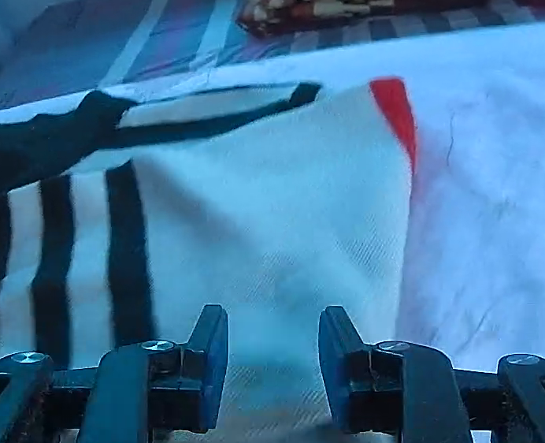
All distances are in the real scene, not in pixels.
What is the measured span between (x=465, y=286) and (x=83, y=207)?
18.7cm

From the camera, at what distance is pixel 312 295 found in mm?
213

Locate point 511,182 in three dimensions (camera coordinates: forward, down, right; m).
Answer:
(0.236, -0.016, 0.102)

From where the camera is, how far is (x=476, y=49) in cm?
34.1

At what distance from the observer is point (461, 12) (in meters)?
1.044

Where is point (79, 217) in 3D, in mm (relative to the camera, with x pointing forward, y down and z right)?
(282, -1, -96)

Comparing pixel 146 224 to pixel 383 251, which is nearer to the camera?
pixel 383 251

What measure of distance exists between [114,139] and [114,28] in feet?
3.927

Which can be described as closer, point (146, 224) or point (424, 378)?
point (424, 378)

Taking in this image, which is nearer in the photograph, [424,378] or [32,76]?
[424,378]

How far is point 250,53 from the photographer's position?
1085 mm

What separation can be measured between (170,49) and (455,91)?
100.5cm

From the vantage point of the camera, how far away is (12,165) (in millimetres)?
345

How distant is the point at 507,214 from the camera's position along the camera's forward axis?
0.729 feet

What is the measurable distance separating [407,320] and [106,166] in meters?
0.197

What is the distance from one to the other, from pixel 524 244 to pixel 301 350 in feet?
0.305

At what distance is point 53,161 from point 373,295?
0.223m

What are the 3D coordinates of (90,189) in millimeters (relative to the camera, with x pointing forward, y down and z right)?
(291, -16, -93)

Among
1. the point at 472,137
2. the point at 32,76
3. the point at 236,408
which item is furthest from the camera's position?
the point at 32,76

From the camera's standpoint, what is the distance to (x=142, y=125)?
343 millimetres

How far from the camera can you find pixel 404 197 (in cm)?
24.1

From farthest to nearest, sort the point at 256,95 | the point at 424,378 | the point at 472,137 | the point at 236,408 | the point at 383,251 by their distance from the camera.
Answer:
the point at 256,95 → the point at 472,137 → the point at 383,251 → the point at 236,408 → the point at 424,378

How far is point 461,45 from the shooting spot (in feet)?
1.151
